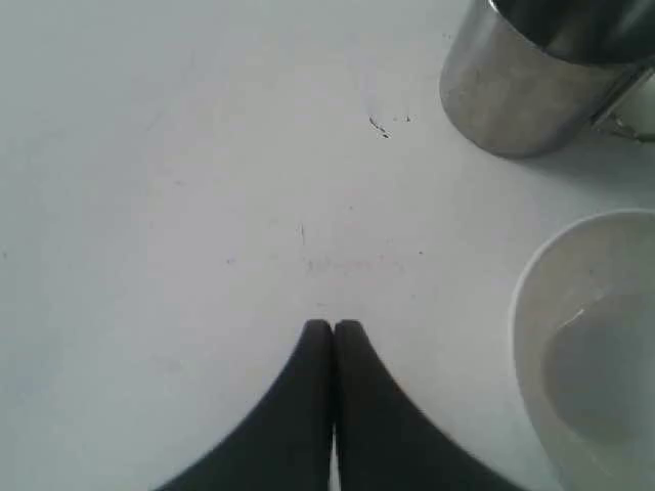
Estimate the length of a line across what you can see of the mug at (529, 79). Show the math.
True size ≈ 9.3 cm
Opposite edges: (440, 79), (646, 79)
Apparent size = 646 - 440 = 206 px
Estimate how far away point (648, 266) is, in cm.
24.1
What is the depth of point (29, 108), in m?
0.256
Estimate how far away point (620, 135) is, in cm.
27.0
